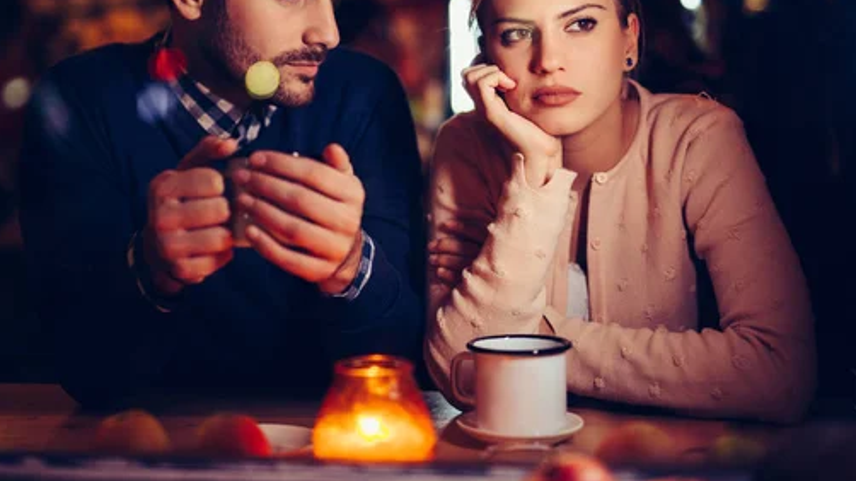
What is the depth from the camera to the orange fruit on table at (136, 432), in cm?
111.5
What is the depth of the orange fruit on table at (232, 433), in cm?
105.1
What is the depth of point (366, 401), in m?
1.034
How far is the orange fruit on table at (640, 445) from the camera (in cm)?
107.4
